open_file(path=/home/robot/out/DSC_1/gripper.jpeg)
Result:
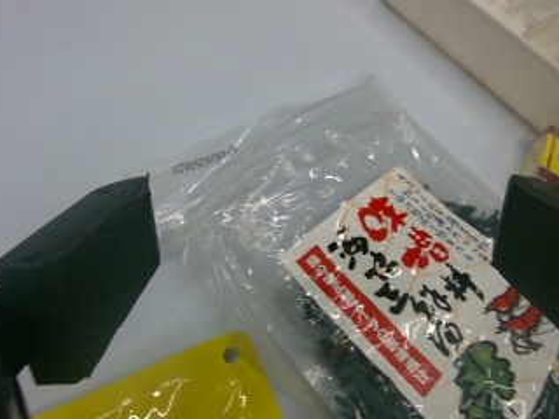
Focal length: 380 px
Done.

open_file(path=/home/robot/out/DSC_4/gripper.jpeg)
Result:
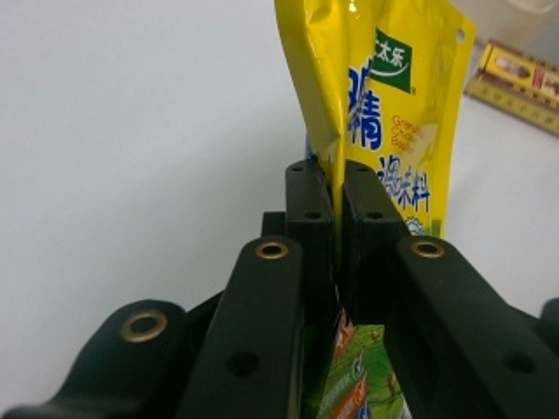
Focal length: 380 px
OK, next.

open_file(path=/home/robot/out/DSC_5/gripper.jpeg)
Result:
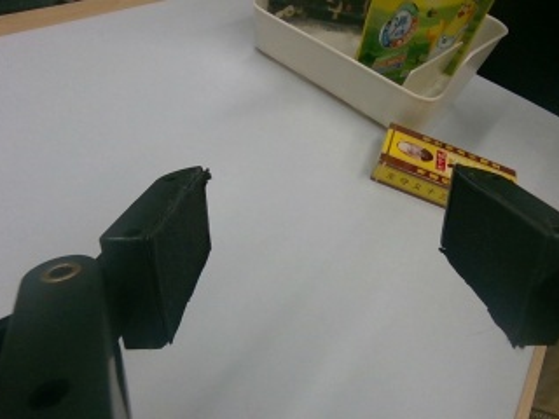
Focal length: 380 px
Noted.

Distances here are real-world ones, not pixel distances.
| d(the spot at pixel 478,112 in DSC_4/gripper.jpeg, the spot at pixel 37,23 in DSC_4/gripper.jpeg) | 37.1 cm |
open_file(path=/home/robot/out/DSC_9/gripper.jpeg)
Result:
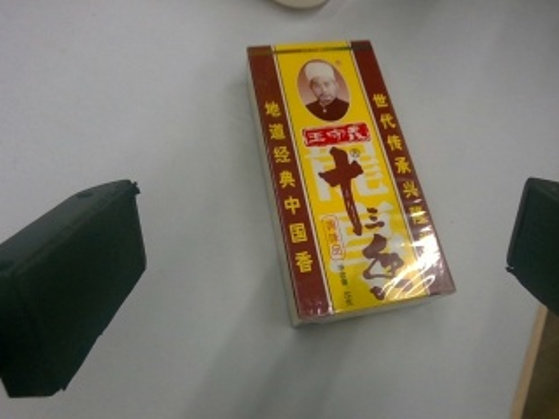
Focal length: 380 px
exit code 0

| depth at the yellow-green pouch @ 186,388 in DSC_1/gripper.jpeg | 15.2 cm |
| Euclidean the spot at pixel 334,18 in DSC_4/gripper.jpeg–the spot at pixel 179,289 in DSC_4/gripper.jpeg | 16.9 cm |
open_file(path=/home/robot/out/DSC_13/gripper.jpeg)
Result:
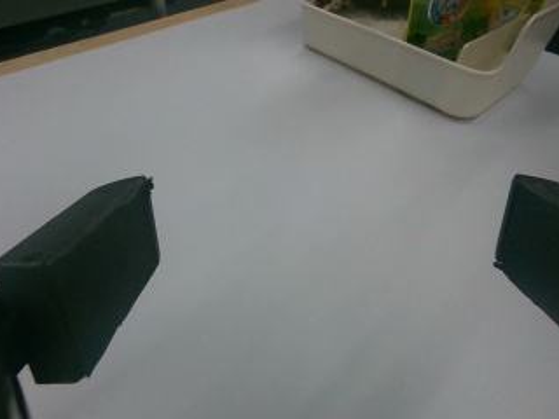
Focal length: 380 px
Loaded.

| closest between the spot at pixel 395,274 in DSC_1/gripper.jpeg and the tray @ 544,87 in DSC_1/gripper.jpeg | the spot at pixel 395,274 in DSC_1/gripper.jpeg |
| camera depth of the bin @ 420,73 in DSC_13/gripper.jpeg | 33.0 cm |
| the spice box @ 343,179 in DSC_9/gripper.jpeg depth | 14.7 cm |
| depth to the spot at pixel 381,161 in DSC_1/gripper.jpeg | 24.7 cm |
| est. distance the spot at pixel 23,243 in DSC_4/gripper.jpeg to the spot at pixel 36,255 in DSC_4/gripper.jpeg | 1.1 cm |
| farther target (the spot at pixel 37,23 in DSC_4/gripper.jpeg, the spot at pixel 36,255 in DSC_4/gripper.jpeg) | the spot at pixel 37,23 in DSC_4/gripper.jpeg |
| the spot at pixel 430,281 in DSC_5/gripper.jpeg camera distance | 26.2 cm |
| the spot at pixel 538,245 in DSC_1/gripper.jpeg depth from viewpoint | 7.7 cm |
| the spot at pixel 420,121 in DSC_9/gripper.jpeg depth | 19.2 cm |
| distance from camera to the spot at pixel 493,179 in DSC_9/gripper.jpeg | 18.2 cm |
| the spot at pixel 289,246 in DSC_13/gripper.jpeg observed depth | 23.7 cm |
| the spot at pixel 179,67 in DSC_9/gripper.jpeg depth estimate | 19.0 cm |
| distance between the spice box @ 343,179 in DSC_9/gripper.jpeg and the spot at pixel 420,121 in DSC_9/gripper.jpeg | 7.4 cm |
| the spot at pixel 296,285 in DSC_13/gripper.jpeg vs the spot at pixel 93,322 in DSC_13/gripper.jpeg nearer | the spot at pixel 93,322 in DSC_13/gripper.jpeg |
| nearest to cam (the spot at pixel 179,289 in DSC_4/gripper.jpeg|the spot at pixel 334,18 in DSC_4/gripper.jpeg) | the spot at pixel 334,18 in DSC_4/gripper.jpeg |
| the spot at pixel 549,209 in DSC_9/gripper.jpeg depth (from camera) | 7.5 cm |
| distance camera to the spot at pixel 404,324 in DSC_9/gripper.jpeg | 15.1 cm |
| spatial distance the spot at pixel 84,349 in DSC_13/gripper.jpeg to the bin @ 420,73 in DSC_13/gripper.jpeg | 34.0 cm |
